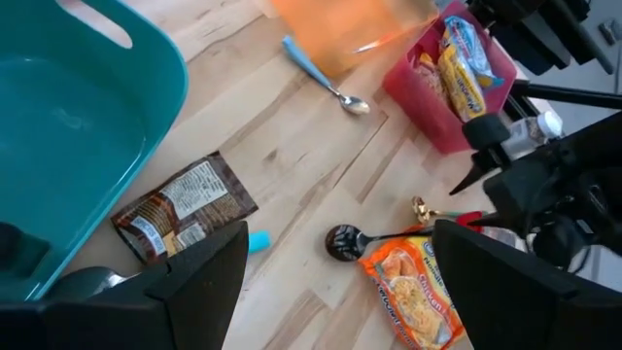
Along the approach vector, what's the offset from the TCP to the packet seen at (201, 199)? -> 190 mm
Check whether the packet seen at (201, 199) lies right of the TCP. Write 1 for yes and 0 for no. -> 0
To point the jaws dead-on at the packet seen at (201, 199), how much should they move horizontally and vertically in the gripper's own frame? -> left by 122 mm; down by 72 mm
